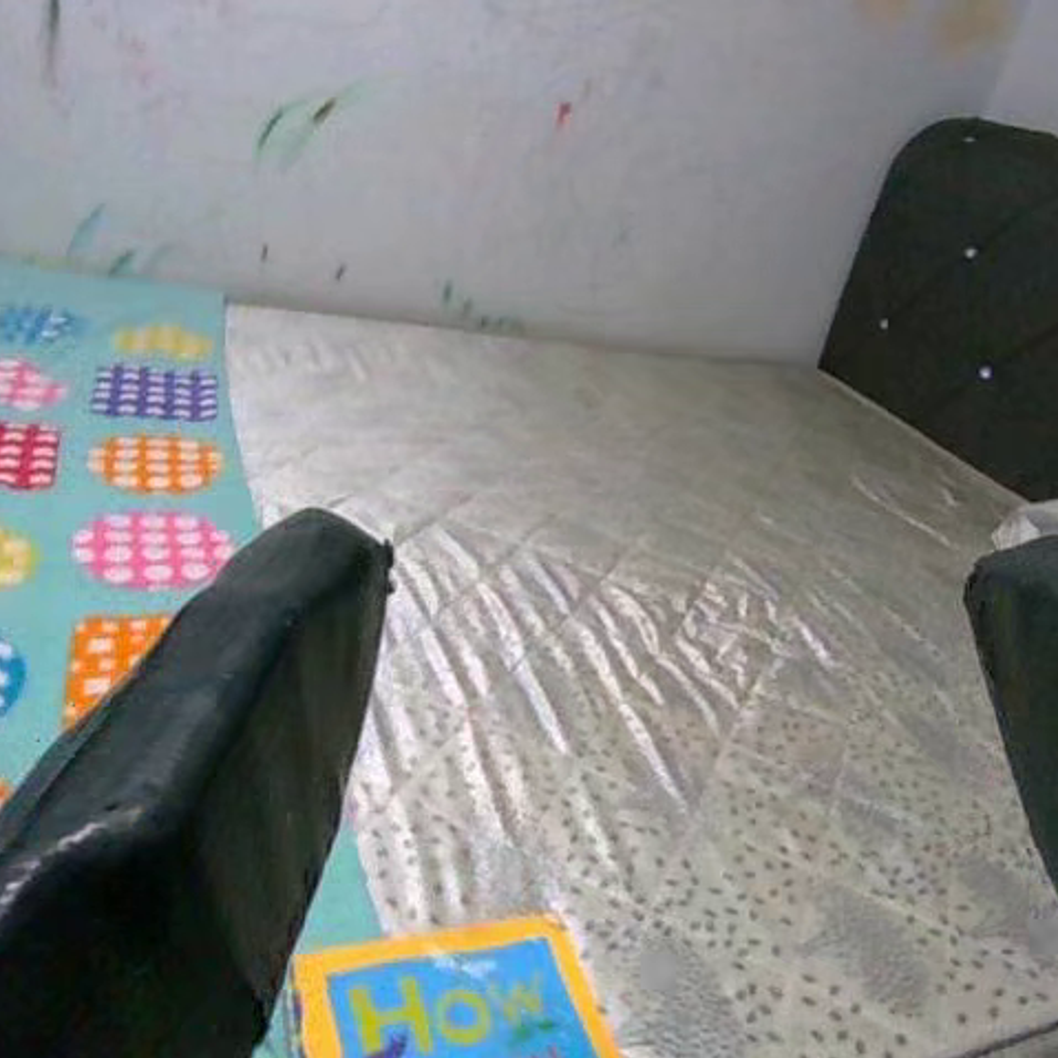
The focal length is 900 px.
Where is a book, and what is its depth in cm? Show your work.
Pixel: (451, 1008)
Opposite edges: (294, 988), (590, 988)
Size in the image = 590 - 294 = 296 px
True size ≈ 16.1 cm
Distance from the camera = focal length × true size / size in the image = 900 × 16.1 / 296 = 49.0 cm
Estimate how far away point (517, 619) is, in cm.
81.1
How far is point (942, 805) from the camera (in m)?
0.742
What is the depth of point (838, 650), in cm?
90.9
